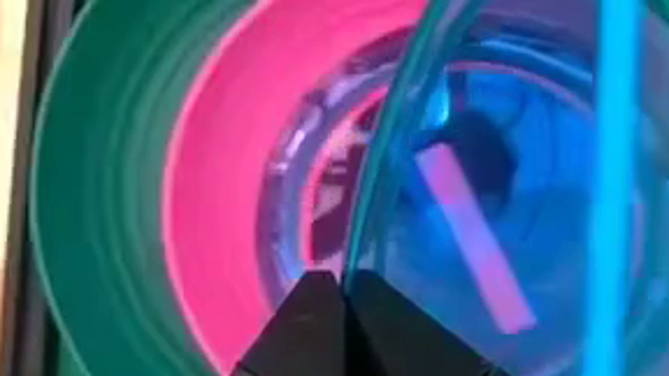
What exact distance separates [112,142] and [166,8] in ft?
0.189

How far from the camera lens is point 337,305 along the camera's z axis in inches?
3.61

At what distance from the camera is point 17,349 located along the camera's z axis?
302 mm

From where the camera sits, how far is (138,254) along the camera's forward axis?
301mm

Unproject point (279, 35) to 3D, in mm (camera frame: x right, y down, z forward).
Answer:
(-20, -55, 271)

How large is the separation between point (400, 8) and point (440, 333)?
203mm

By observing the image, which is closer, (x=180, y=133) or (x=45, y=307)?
(x=180, y=133)

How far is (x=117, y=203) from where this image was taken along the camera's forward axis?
0.981 ft

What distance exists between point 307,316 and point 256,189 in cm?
19.3

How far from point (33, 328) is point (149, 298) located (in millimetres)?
51

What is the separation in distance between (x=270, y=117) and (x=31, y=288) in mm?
124

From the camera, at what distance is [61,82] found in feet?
0.908

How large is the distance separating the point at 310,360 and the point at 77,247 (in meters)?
0.237

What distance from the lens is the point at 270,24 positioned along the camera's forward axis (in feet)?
0.880

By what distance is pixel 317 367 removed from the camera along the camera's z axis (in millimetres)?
74

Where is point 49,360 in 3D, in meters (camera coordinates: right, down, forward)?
(-0.121, 0.073, 0.309)

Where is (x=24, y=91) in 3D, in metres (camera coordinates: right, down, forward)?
(-0.124, -0.039, 0.291)

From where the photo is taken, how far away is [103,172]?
0.972ft

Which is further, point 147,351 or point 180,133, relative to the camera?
point 147,351

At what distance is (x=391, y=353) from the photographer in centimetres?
7.9
